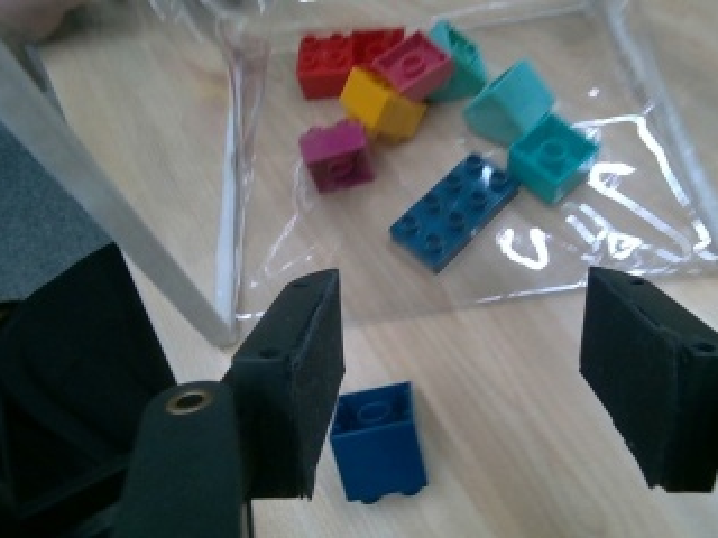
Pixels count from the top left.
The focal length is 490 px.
Out of the blue brick at [380, 440] and the dark blue plate at [454, 209], the one further from the camera is the dark blue plate.
